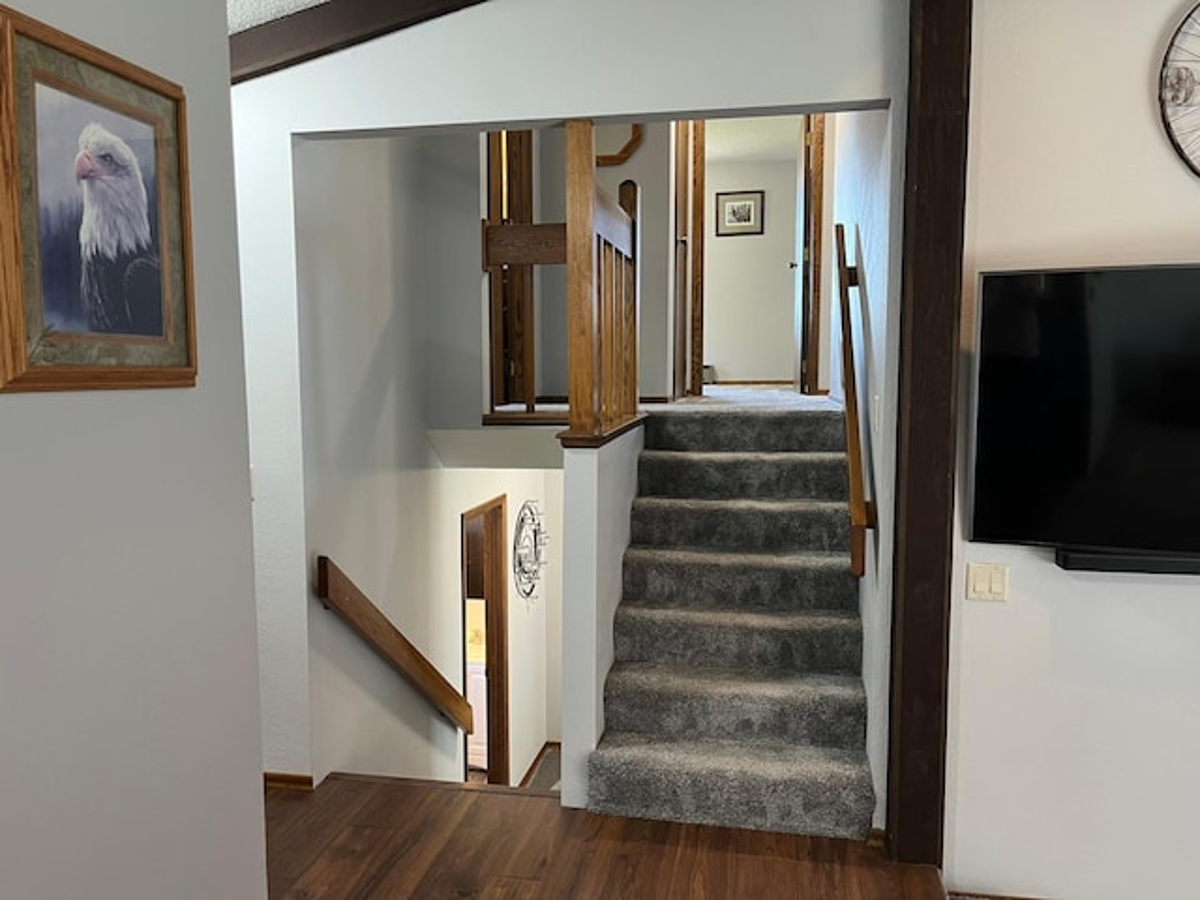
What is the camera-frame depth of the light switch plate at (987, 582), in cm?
243.8
